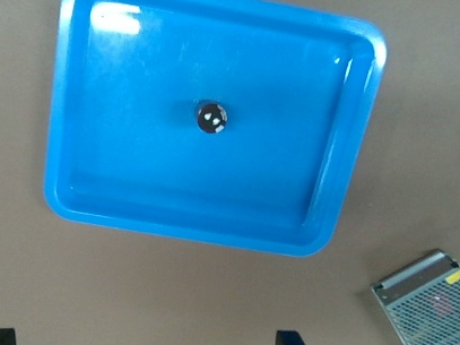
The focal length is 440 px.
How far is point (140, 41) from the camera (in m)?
0.464
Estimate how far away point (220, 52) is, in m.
0.469
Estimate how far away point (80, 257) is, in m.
0.542
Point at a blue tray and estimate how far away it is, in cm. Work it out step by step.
Position in the image: (153, 52)
Edges: (54, 88), (359, 144)
Span in pixels = √((359 - 54)² + (144 - 88)²) = 310 px
Actual span ≈ 33.1 cm
Depth = focal length · actual span / span in pixels = 440 · 33.1 / 310 = 47.0 cm
